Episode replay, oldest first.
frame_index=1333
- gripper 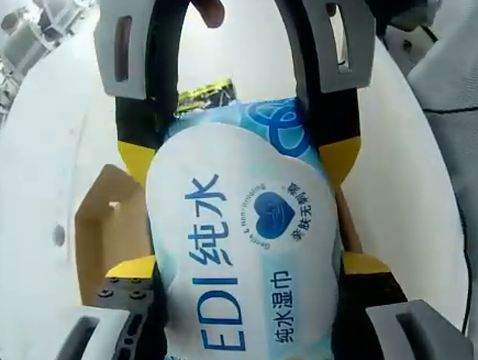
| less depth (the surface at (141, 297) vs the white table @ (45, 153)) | surface at (141, 297) |
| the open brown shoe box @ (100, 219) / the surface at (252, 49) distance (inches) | 13.4 |
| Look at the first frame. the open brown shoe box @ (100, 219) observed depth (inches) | 10.5 |
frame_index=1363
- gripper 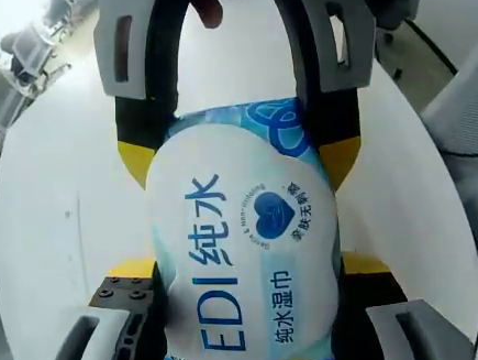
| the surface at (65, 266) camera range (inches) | 12.5 |
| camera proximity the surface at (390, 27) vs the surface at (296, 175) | surface at (296, 175) |
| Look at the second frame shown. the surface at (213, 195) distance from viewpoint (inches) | 3.3 |
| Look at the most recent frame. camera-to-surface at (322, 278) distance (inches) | 3.0 |
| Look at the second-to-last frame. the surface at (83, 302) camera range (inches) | 8.3 |
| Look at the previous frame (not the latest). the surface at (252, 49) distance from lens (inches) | 13.1 |
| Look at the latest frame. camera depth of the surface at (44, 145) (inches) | 17.3 |
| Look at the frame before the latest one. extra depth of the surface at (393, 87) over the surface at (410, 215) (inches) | 1.9 |
